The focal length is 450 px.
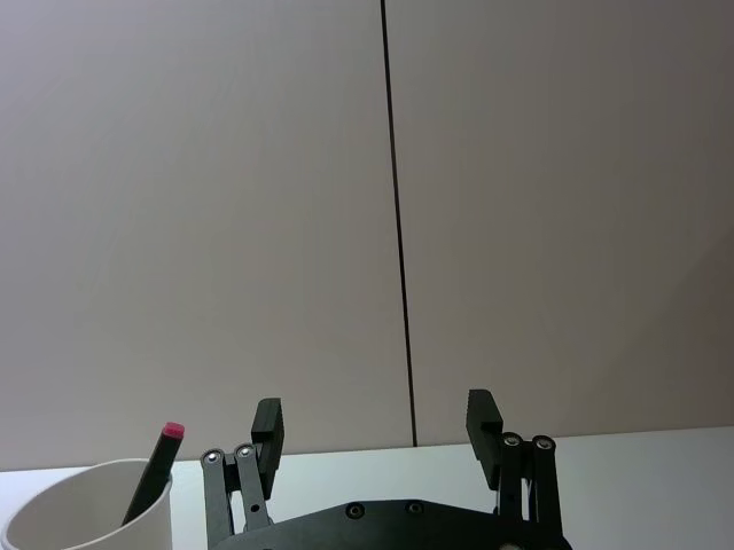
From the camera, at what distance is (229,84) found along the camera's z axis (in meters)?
0.440

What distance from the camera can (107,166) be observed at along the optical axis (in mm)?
459

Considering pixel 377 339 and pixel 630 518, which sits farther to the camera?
pixel 377 339

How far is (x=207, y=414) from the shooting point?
0.512 meters

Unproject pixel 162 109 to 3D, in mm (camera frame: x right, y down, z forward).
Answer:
(-201, -166, 447)

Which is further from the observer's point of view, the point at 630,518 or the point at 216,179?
the point at 216,179

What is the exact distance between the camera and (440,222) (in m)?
0.459

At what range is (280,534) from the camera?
0.106 metres

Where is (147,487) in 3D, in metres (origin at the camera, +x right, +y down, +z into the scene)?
(-0.135, 0.132, 0.279)

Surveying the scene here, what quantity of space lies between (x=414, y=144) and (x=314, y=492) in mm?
358

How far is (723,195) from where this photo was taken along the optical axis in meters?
0.435

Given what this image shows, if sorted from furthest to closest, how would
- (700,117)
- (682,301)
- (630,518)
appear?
(682,301)
(700,117)
(630,518)

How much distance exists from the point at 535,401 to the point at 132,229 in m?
0.470

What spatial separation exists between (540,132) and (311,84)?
0.227m

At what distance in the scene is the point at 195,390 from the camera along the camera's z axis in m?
0.507

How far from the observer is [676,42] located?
409 mm

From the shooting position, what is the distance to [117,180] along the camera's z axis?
462mm

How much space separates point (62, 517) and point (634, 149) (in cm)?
55.3

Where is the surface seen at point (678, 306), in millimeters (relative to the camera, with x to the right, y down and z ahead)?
(324, 32, 461)

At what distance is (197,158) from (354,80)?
0.175 m

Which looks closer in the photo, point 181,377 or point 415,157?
point 415,157

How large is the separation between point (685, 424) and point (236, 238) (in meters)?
0.525

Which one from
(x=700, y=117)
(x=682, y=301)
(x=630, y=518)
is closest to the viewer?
(x=630, y=518)
